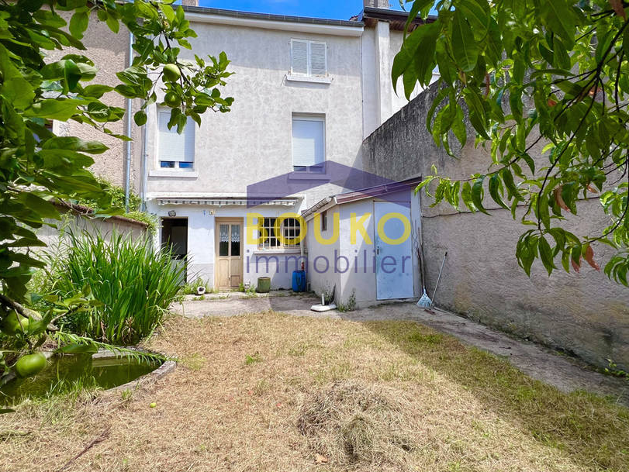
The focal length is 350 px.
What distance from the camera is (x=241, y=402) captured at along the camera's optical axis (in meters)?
3.21

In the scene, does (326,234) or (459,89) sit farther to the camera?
(326,234)

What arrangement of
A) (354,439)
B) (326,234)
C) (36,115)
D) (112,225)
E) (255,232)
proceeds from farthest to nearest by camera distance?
1. (255,232)
2. (326,234)
3. (112,225)
4. (354,439)
5. (36,115)

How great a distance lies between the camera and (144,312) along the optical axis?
442cm

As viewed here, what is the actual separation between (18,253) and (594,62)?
66.2 inches

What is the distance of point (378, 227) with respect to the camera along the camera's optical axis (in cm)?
794

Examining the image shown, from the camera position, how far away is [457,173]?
20.4 feet

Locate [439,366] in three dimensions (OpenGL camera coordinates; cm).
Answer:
(137, -141, -383)

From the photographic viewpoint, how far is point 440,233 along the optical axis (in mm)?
6988

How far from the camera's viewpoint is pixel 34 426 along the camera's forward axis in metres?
2.69

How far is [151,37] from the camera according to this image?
1.10 m

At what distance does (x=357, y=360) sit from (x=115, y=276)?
2.96 metres

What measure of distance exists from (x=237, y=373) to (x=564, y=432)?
116 inches

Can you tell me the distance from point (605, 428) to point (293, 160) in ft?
31.7

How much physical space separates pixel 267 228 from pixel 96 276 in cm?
677

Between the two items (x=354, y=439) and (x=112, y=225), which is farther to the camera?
(x=112, y=225)

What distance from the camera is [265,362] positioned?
166 inches

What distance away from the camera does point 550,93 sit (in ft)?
3.14

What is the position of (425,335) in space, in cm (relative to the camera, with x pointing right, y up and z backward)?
(164, -144, -513)

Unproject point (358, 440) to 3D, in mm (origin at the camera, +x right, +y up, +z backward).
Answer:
(311, -1396, -2469)

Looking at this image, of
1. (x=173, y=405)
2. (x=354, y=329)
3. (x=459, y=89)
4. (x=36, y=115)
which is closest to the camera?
(x=36, y=115)

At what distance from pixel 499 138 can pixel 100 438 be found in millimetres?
3214

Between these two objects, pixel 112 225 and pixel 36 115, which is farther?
pixel 112 225
